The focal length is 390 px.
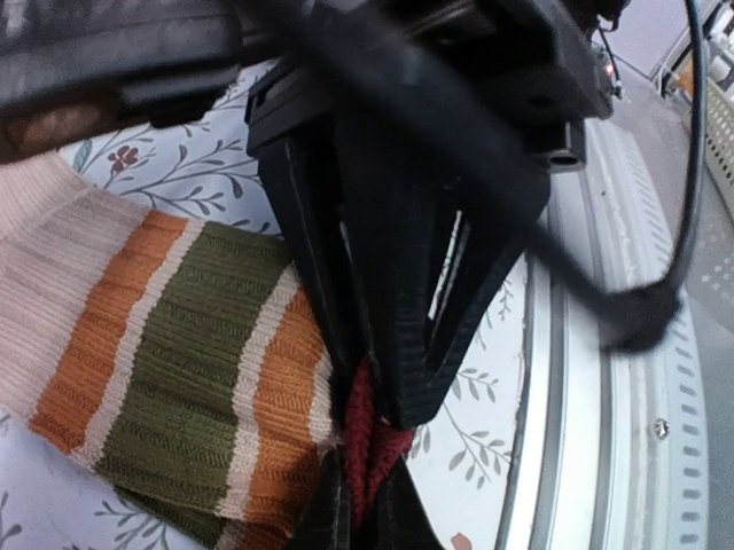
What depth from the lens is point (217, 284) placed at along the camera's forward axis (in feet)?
0.365

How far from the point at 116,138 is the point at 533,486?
0.731ft

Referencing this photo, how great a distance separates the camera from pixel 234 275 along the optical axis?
0.375 feet

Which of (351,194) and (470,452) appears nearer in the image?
(351,194)

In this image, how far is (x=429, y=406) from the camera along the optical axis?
0.098 metres

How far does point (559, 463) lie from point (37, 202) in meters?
0.225

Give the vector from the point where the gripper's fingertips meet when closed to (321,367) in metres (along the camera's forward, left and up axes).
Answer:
(0.011, 0.012, 0.025)

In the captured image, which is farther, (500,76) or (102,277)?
(102,277)

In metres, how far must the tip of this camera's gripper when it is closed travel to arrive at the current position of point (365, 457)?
0.010

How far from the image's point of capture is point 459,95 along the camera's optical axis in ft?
0.231

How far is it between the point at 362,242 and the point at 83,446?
0.091 metres

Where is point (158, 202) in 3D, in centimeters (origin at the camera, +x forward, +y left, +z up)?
(13.7, 8.0, 2.6)

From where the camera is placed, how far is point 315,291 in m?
0.100

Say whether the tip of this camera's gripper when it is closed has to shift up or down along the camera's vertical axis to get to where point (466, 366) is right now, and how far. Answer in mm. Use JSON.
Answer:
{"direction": "up", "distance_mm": 18}

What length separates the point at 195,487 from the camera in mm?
80

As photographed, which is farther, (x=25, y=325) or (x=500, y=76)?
(x=25, y=325)

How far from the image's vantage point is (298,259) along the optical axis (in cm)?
10.2

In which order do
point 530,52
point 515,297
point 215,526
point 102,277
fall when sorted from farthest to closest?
point 515,297
point 102,277
point 215,526
point 530,52

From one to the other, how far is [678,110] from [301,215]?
26.59 inches

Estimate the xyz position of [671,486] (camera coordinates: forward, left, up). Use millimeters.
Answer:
(119, -139, -98)

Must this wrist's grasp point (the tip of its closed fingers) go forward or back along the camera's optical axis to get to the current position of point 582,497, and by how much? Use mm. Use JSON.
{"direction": "forward", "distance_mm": 19}

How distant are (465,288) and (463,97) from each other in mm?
49

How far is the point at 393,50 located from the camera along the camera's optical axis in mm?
68

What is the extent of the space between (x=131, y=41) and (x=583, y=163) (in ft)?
0.341

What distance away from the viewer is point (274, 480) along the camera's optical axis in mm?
87

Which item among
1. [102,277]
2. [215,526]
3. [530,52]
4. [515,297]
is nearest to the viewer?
[530,52]

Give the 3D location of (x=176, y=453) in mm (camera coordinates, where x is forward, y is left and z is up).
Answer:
(84, 47, -46)
